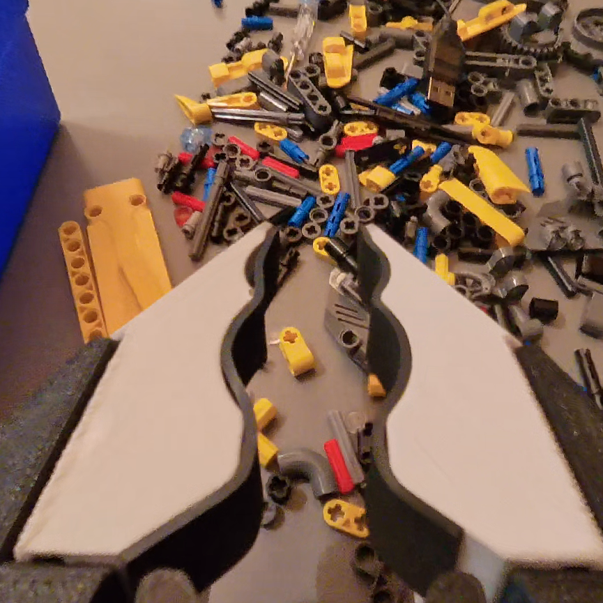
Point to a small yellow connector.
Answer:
[295, 349]

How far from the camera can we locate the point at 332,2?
283 mm

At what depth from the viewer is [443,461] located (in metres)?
0.07

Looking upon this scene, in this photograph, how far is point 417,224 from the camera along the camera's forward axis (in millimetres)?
214

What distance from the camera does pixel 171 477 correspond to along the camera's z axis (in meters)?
0.07

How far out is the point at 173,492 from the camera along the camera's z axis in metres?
0.07

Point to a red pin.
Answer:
(337, 466)
